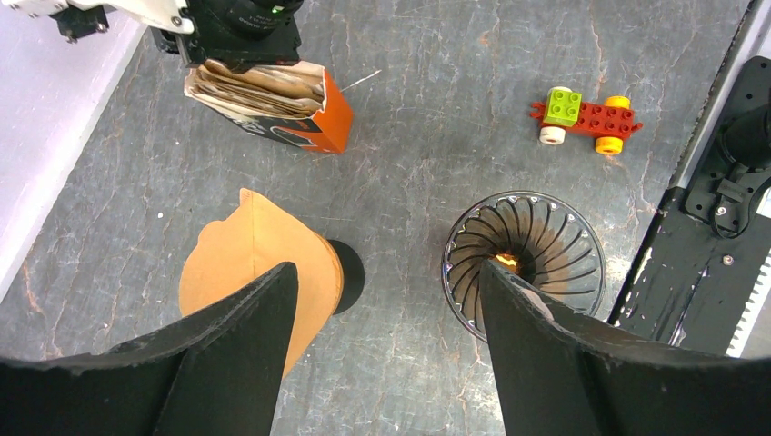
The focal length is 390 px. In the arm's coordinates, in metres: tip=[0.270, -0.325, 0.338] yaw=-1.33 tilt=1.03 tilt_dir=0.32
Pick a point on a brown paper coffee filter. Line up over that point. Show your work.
Brown paper coffee filter: pixel (253, 241)
Spot straight below the gripper: (424, 272)
Gap right in the image: about -0.115 m
Gap up in the image: about 0.022 m
Image right, in the arm's axes = (cos(yaw), sin(yaw)) = (cos(-1.33), sin(-1.33)) = (0.238, -0.971)
Image up, in the arm's axes = (-sin(yaw), cos(yaw)) = (0.971, 0.238)
Move = gap right * image right + gap up * image up = -0.115 * (0.238, -0.971) + 0.022 * (0.971, 0.238) = (-0.006, 0.117) m
Target = tip + move = (0.270, -0.325) + (-0.006, 0.117) = (0.264, -0.208) m
Length of the move = sqrt((-0.006)^2 + 0.117^2) = 0.117 m
Lined up before moving (within 0.02 m)? 0.117 >= 0.02, so no
